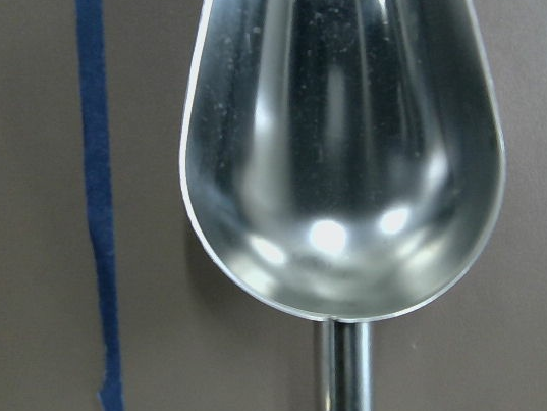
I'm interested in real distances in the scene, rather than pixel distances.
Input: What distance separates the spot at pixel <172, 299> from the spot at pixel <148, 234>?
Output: 0.027m
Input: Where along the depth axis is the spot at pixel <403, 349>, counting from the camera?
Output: 0.190m
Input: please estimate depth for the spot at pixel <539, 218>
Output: 0.190m
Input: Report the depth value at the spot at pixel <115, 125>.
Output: 0.181m
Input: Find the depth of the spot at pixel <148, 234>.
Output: 0.184m
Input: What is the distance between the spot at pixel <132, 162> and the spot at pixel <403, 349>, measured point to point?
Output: 0.131m
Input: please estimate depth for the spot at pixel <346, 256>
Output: 0.168m
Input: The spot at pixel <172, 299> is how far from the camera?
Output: 0.185m
